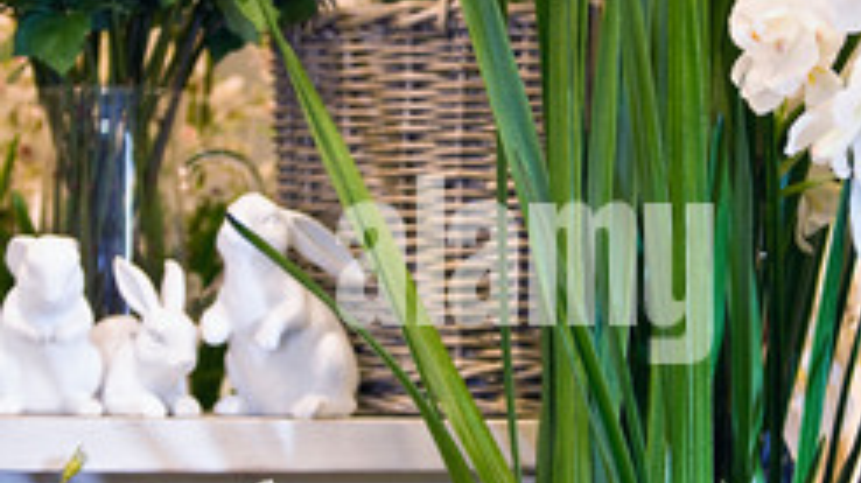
Question: How far is the white bunny figurine seen at x=278, y=320 from me, looking through this camera?
Answer: 2.50 m

Question: What's the z-distance of the wicker basket seen at x=414, y=155 from the camera?
Answer: 2.54 m

Question: Can you tell how far point x=502, y=397 is from the camera?
Answer: 2.56 m

Question: Tell me the distance from the viewpoint to point x=722, y=201.
Answer: 2.29 m

Question: How much distance separates the camera from point x=687, y=61?
Answer: 2.23 m

